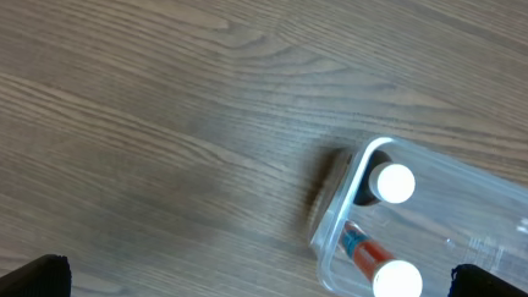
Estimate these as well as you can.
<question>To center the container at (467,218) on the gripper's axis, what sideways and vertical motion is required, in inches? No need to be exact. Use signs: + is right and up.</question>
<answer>[9, -8]</answer>
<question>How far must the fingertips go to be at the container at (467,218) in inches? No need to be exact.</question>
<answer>16</answer>
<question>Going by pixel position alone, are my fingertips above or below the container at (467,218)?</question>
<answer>below</answer>
